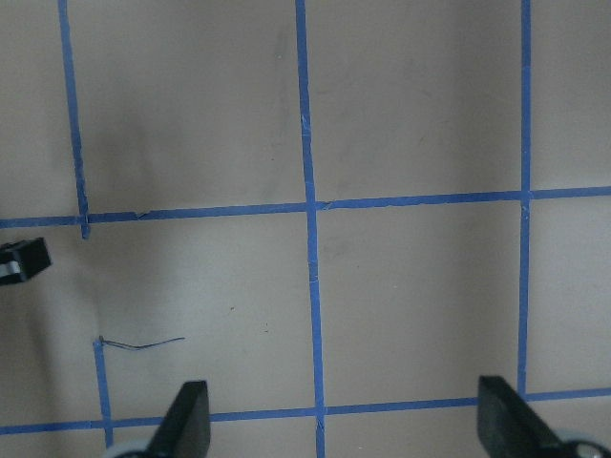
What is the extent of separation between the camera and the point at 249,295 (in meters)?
0.499

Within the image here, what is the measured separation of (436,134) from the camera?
0.481m

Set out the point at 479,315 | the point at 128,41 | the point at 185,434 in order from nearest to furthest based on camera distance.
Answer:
the point at 185,434, the point at 128,41, the point at 479,315

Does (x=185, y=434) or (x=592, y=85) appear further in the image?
(x=592, y=85)

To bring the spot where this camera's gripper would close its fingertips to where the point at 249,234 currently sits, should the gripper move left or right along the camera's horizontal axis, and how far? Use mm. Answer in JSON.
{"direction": "left", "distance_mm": 76}

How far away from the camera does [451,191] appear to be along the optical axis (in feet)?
1.608

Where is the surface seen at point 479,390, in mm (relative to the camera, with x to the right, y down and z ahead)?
(56, 53, 144)

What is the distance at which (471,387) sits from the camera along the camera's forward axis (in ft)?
1.710

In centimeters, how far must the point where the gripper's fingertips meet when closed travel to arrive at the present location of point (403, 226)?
35.2

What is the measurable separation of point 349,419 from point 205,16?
1.556 feet

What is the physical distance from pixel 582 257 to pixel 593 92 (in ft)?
0.600

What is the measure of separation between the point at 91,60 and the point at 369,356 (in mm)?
442

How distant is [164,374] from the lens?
1.668 ft

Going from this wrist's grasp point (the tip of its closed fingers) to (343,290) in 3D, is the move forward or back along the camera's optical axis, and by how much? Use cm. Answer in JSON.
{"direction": "forward", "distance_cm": 34.1}

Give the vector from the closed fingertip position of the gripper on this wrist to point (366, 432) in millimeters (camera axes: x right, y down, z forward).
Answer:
(58, 183, 365)

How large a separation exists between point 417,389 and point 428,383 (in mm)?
15

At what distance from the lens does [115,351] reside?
50.3 cm

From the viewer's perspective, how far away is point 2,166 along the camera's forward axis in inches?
18.61

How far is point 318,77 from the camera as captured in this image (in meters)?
0.470

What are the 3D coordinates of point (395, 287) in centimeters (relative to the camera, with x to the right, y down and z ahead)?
(10.0, 6.6, 50.3)

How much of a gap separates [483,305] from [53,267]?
1.586ft

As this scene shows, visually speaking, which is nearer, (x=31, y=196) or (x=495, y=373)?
(x=31, y=196)

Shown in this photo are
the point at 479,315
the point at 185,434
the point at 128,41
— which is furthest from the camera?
the point at 479,315

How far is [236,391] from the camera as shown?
1.685 feet

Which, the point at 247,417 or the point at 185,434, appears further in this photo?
the point at 247,417

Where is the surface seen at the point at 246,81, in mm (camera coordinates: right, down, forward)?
(-64, -156, 468)
